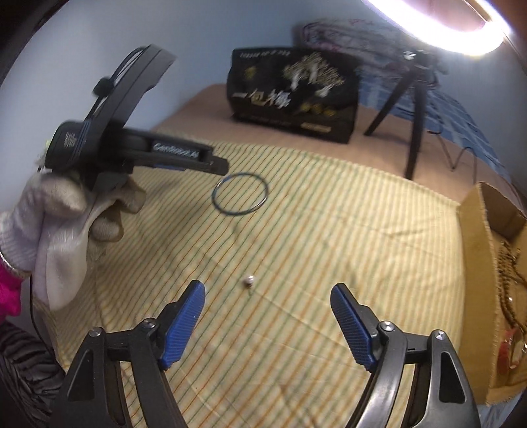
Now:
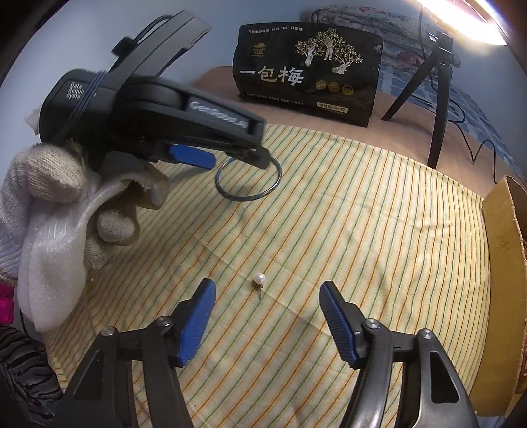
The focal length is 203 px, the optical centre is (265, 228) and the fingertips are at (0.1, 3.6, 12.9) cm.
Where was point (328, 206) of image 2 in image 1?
[308, 218]
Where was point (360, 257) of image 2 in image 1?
[333, 261]
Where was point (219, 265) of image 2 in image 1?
[216, 269]
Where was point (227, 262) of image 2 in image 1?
[223, 266]
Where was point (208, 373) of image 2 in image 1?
[208, 358]
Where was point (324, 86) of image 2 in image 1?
[308, 108]
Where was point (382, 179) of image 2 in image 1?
[358, 193]
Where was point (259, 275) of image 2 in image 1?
[249, 276]
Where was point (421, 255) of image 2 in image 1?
[391, 258]
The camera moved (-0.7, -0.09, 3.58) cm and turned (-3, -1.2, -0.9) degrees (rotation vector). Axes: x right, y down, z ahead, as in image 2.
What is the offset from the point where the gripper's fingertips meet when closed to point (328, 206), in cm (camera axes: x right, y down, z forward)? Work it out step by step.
Match in image 1: (308, 218)
Lens distortion: too large to triangulate
Depth by eye ≈ 17.5 cm
Right of the camera ≈ 5.7 cm
Down from the camera ≈ -1.9 cm
Offset = (right, down, depth) - fingertips = (5.7, -1.9, 17.5) - (0.1, 3.6, 12.9) = (5.6, -5.5, 4.6) cm
Between the fingers? no
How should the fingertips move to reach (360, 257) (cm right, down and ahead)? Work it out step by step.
Match in image 1: (333, 261)
Lens distortion: too large to triangulate
Depth by eye ≈ 14.6 cm
Right of the camera ≈ 7.5 cm
Down from the camera ≈ 2.3 cm
Offset = (right, down, depth) - fingertips = (7.5, 2.3, 14.6) - (0.1, 3.6, 12.9) = (7.4, -1.3, 1.7) cm
Between the fingers? no
